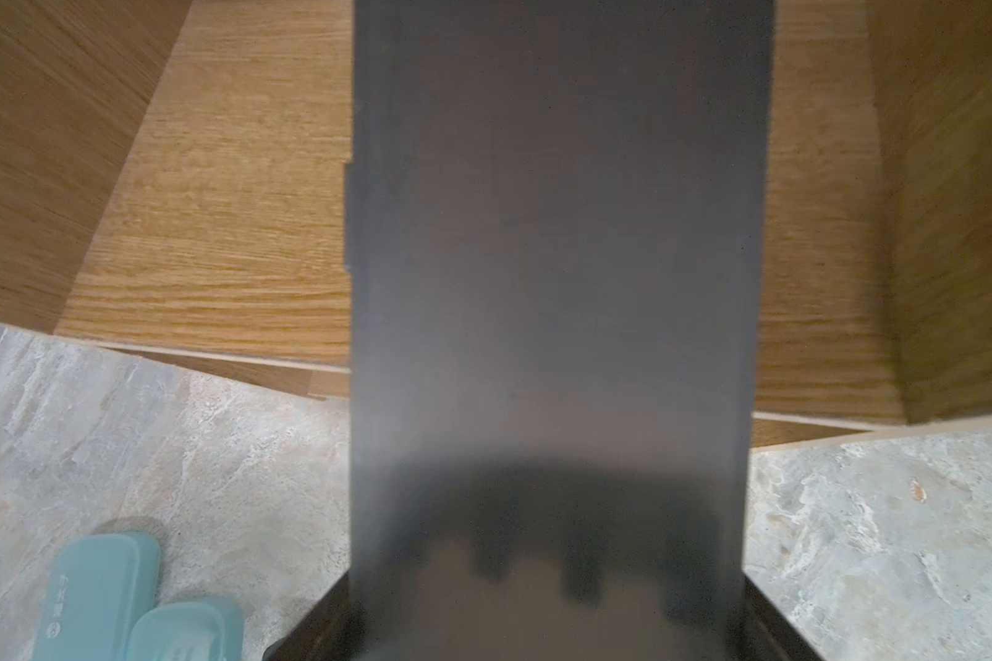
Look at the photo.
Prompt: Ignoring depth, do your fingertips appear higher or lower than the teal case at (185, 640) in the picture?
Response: higher

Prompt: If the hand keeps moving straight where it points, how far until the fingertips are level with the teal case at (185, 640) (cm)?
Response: 10.5 cm

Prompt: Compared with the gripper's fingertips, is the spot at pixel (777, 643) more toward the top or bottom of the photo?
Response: bottom

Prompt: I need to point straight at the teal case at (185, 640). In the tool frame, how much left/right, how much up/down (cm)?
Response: 25.6 cm to the left, 23.1 cm down

